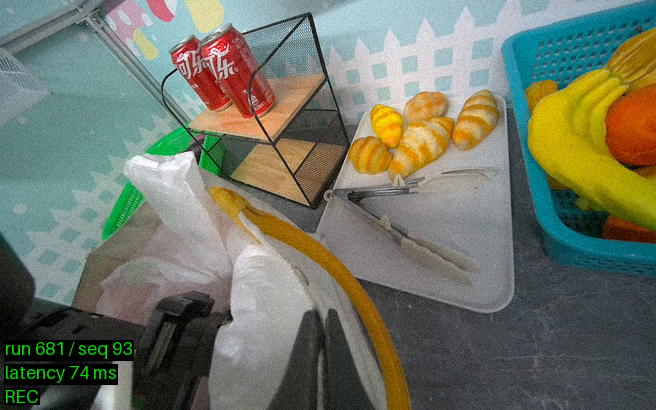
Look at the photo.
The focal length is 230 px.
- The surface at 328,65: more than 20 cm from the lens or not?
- yes
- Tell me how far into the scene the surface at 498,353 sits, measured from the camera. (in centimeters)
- Approximately 23.6 cm.
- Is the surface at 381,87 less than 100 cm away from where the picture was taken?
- yes
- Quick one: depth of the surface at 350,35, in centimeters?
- The camera is 45.3 cm from the surface at 350,35.
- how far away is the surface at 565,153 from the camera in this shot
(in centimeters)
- Roughly 19.5 cm.
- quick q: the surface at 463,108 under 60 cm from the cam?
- yes
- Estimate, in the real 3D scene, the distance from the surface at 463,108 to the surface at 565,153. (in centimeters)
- 24.8 cm or so.
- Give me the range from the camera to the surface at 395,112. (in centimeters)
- About 46.3 cm.
